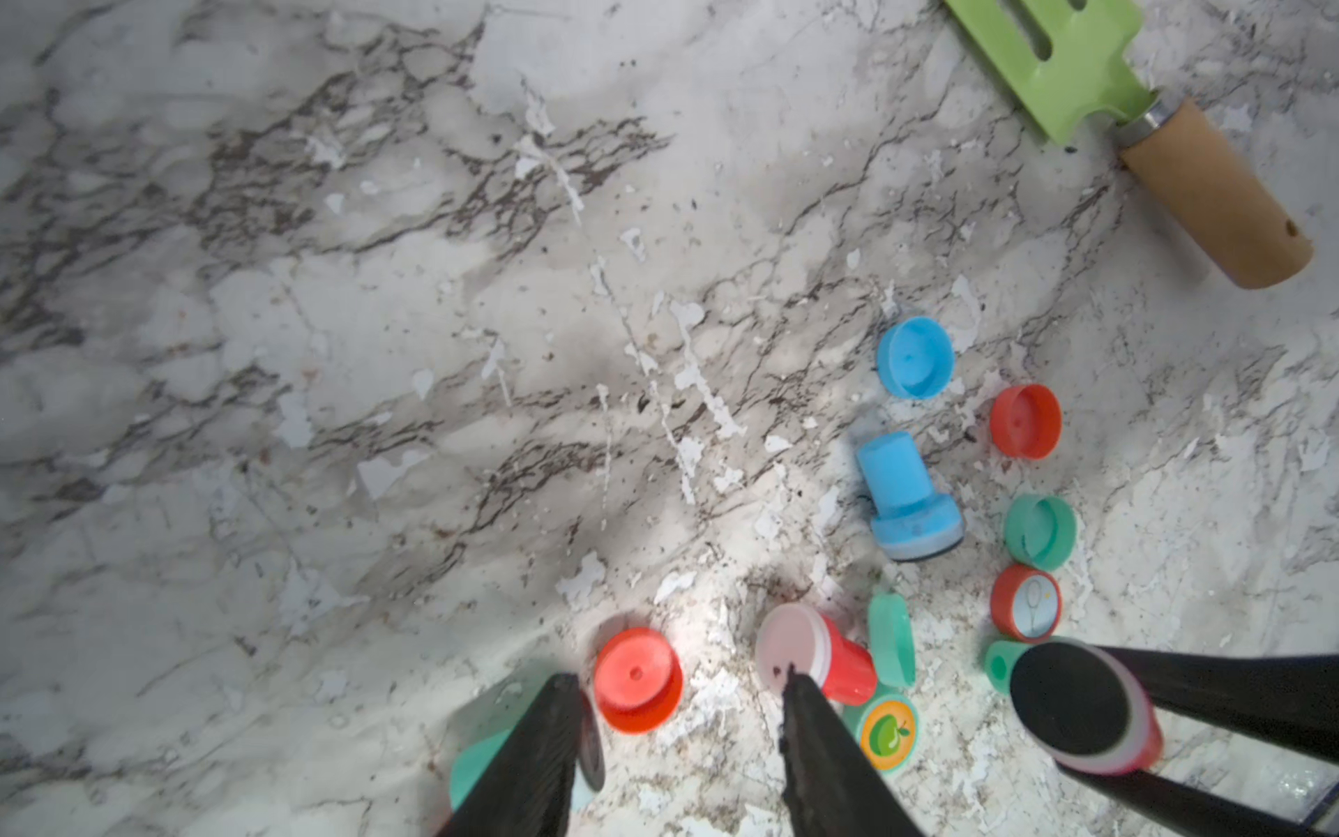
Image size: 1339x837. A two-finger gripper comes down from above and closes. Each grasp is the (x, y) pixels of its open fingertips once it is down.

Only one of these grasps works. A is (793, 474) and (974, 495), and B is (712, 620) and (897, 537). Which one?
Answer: A

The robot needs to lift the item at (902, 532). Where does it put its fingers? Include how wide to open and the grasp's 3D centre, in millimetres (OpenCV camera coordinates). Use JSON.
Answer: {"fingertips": [[833, 508], [937, 476]], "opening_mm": 43, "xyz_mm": [72, 21, 159]}

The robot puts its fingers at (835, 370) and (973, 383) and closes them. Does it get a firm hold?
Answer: Yes

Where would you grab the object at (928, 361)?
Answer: [[848, 363], [963, 354]]

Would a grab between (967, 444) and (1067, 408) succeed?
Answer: Yes

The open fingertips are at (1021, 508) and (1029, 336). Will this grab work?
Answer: No

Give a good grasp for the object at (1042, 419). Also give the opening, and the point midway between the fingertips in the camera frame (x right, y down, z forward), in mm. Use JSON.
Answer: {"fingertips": [[985, 476], [1049, 368]], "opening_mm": 50, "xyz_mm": [131, -2, 180]}

